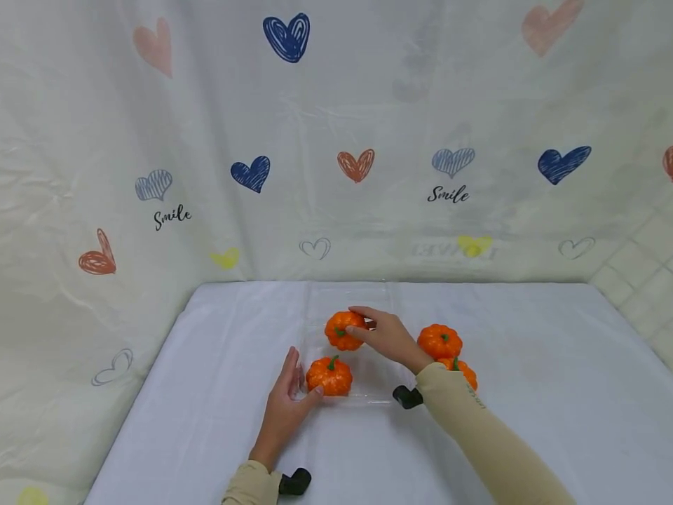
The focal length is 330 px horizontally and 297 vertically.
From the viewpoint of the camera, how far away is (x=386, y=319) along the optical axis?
22.02 inches

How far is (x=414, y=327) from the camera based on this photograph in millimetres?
746

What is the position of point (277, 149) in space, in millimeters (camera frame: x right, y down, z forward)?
(-117, -224, 646)

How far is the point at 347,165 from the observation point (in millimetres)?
673

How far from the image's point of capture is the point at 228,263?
814 mm

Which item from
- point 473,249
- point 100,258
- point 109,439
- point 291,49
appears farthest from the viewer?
point 473,249

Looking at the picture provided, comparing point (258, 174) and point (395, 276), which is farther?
point (395, 276)

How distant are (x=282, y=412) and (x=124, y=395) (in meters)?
0.342

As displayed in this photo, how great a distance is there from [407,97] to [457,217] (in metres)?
0.313

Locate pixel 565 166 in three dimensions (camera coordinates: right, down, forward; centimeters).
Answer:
(44.3, -18.5, 64.8)

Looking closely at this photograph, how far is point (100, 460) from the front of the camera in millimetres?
577

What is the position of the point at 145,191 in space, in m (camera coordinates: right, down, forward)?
(-0.353, -0.125, 0.602)

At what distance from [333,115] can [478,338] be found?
0.581 m

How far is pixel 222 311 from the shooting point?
0.793m

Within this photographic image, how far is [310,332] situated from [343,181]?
37.1cm

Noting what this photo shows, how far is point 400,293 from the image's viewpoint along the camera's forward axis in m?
0.817

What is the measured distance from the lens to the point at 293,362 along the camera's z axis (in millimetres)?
595

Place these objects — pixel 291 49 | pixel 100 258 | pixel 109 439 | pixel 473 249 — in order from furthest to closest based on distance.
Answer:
pixel 473 249 → pixel 109 439 → pixel 291 49 → pixel 100 258

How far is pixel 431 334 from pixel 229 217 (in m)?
0.511

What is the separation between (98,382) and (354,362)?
1.479ft

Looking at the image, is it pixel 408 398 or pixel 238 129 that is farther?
pixel 238 129

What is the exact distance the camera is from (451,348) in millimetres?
632
